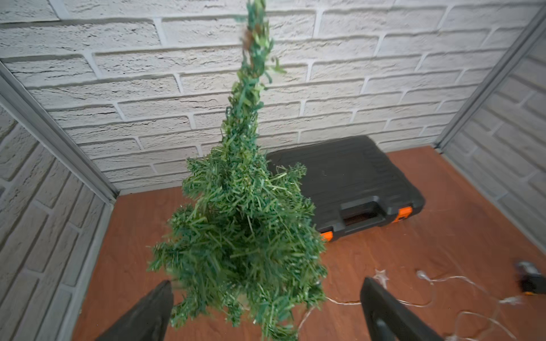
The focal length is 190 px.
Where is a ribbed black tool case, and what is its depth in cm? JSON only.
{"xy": [361, 192], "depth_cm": 48.8}
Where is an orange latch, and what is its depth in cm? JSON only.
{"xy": [404, 212], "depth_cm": 47.3}
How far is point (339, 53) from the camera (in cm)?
44.9
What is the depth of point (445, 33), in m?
0.455
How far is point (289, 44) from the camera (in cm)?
41.9
